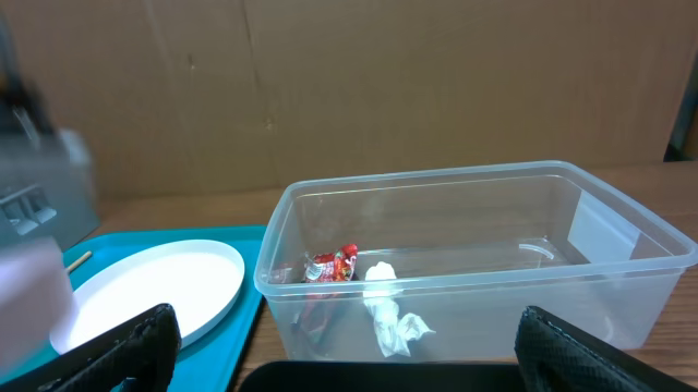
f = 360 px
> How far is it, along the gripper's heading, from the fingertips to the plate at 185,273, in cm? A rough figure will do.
27 centimeters.
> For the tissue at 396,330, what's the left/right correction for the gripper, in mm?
Right: 39 millimeters.
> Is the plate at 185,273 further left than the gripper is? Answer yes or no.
Yes.
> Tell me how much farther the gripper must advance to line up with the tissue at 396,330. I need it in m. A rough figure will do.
0.14 meters.
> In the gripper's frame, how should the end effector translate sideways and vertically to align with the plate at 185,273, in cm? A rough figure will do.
Left: 19 centimeters and down: 19 centimeters.
